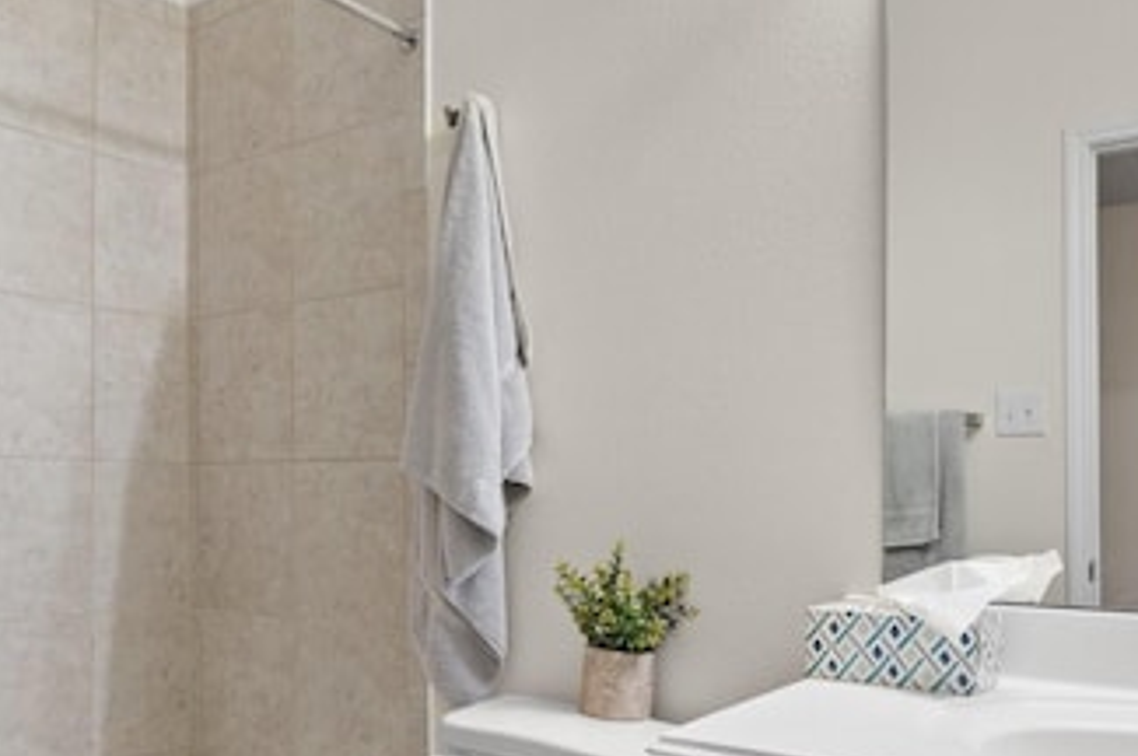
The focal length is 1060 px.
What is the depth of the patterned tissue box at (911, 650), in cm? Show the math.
Edge pixels: (803, 636), (995, 662)
Actual size ≈ 25.1 cm
Apparent size = √((995 - 803)² + (662 - 636)²) = 194 px
Distance from the camera = focal length · actual size / apparent size = 1060 · 25.1 / 194 = 137.1 cm
